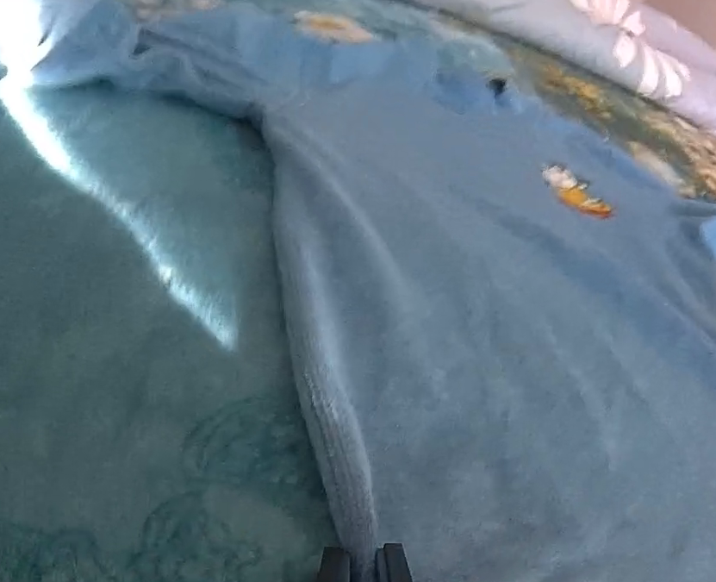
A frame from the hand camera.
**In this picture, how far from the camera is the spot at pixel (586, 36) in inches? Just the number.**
28.2

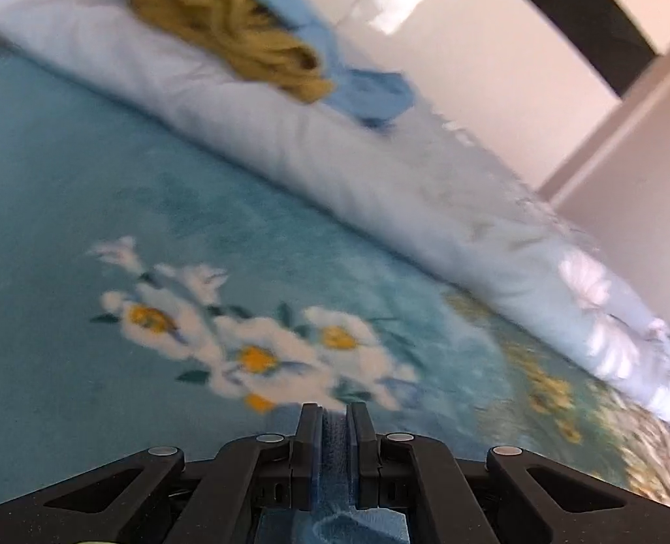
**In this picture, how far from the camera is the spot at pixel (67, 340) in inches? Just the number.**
7.8

